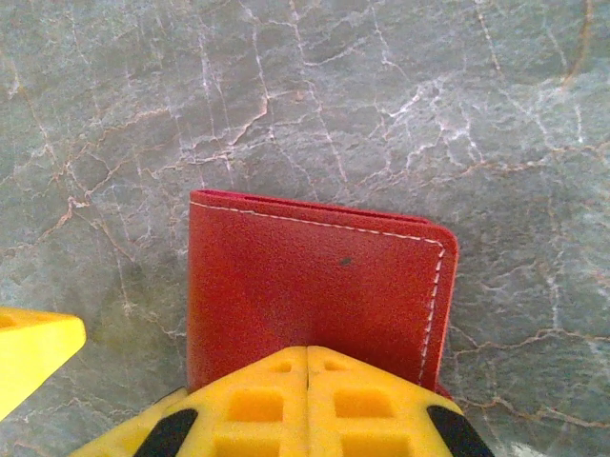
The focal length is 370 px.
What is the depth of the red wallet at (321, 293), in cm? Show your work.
Actual span ≈ 7.5 cm
Opposite edges: (189, 290), (450, 296)
Apparent span = √((450 − 189)² + (296 − 290)²) = 261 px
Depth = focal length × actual span / apparent span = 370 × 7.5 / 261 = 10.6 cm
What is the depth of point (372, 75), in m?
0.099
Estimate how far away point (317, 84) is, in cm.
10.6
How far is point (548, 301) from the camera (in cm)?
8.4
